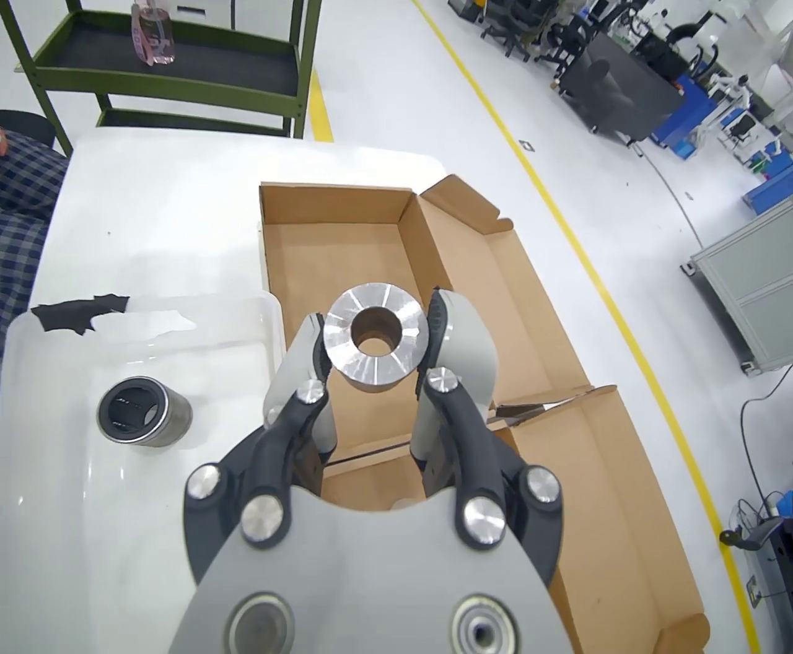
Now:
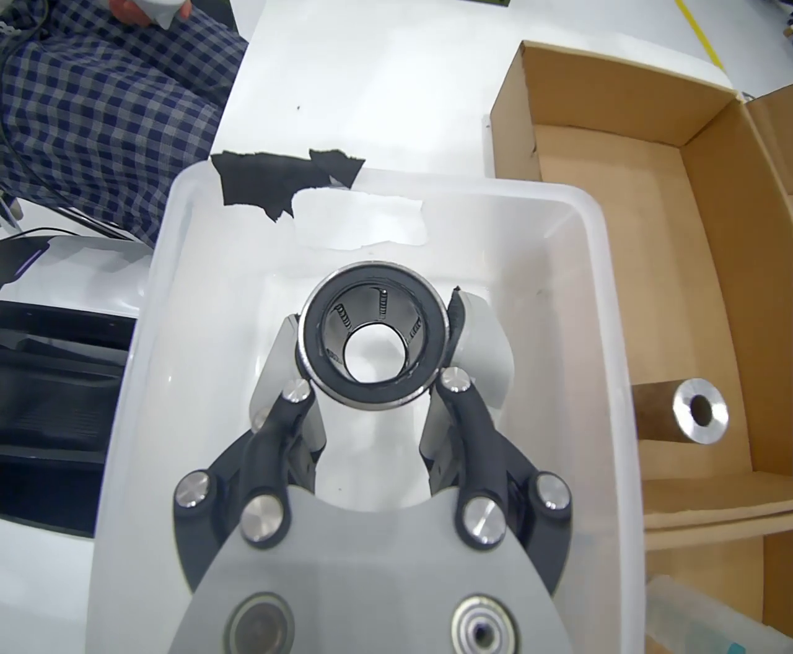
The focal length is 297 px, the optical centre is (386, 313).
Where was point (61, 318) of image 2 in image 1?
out of view
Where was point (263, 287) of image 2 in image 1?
[89, 375]
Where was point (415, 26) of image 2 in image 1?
[203, 157]
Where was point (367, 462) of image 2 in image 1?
[184, 479]
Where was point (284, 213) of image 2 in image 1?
[87, 330]
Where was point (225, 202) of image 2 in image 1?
[45, 330]
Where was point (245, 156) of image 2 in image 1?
[53, 306]
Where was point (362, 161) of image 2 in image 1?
[127, 297]
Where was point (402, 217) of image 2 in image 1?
[168, 318]
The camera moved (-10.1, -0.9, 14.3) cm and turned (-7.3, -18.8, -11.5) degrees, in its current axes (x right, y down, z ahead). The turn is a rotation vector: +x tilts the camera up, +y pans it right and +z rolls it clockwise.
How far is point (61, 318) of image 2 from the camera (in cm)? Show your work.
Match in image 1: out of view, so can't triangulate
Depth ≈ 44.9 cm
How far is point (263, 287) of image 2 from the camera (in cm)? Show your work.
Match in image 1: (89, 375)
Lens distortion: too large to triangulate
Depth ≈ 21.4 cm
